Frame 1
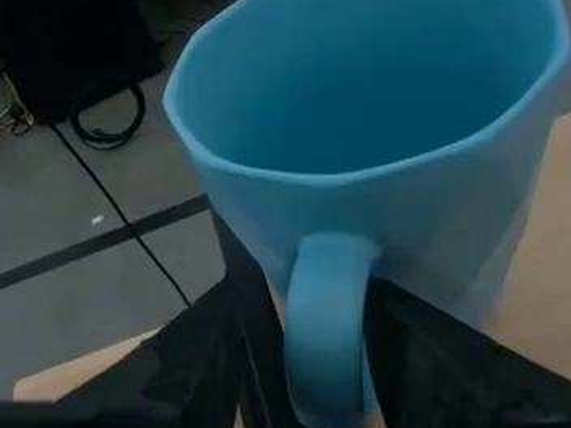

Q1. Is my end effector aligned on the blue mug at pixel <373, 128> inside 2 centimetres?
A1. No.

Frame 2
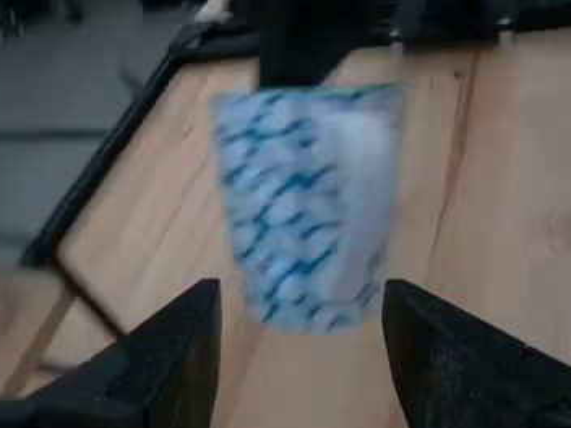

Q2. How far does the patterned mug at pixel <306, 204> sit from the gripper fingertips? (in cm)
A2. 8.8

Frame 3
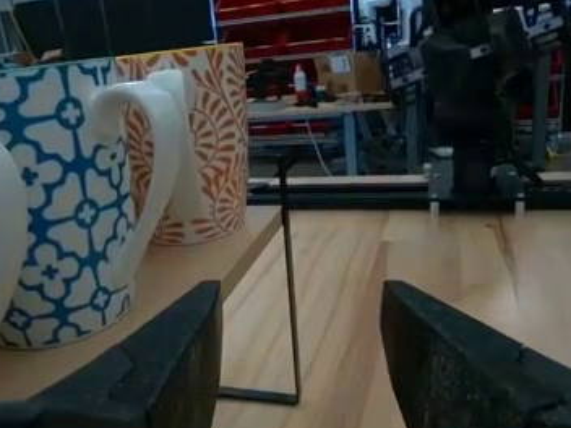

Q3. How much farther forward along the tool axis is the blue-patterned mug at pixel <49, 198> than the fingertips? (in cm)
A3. 8.7

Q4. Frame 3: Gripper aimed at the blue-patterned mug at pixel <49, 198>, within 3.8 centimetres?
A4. No.

